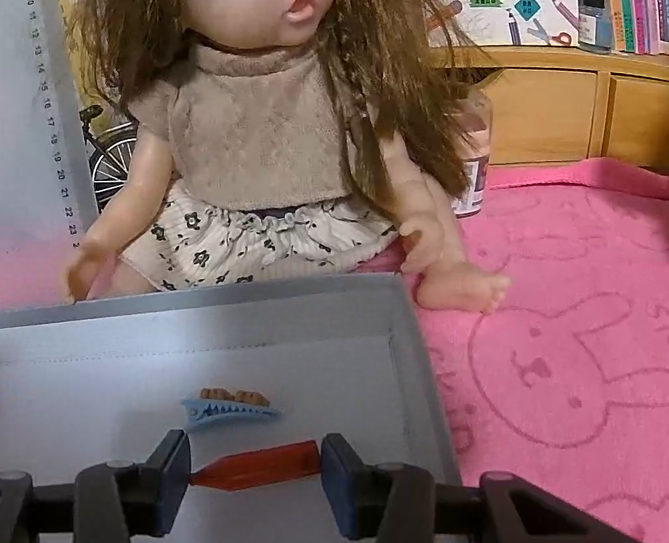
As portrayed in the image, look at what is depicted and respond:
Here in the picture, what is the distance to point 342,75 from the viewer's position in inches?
8.42

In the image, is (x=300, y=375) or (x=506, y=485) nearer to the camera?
(x=506, y=485)

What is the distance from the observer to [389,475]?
0.299ft

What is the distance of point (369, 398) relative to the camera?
187 millimetres

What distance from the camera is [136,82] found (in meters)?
0.216

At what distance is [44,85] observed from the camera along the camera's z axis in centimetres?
21.5

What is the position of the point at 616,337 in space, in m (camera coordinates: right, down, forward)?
(0.136, 0.027, 0.209)

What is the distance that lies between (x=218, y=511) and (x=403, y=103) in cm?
18.8

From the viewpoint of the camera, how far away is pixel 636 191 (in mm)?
310

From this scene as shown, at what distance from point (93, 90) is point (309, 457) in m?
0.207

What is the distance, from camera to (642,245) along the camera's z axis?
0.867ft

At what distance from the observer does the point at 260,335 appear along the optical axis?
0.209m

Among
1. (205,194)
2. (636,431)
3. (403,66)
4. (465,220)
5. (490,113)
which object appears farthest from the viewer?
(465,220)

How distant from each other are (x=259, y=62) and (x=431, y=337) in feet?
0.466

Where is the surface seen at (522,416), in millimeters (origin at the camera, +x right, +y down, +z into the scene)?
(76, 55, 180)

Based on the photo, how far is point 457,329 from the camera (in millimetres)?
220

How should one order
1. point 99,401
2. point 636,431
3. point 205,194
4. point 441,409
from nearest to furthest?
point 441,409 < point 636,431 < point 99,401 < point 205,194

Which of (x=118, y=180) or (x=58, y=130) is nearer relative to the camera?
(x=58, y=130)

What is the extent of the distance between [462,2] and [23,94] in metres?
0.260

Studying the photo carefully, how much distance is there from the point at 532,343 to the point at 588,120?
0.650 feet

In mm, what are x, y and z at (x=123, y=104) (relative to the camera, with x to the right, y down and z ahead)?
(-104, -89, 229)

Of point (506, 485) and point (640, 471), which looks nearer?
point (506, 485)

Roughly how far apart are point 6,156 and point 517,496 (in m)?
0.276
